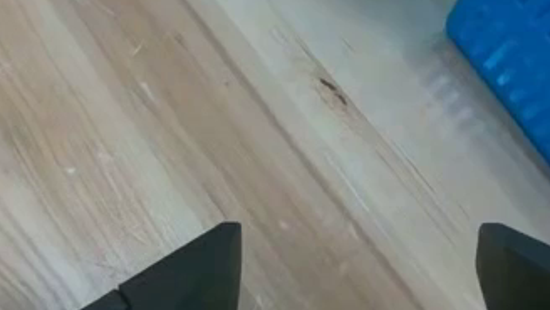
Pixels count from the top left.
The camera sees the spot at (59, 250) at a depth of 107 mm.
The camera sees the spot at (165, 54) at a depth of 142 mm.
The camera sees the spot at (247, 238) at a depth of 124 mm.
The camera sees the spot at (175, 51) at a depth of 143 mm.
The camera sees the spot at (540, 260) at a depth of 83 mm.
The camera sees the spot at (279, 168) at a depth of 137 mm.
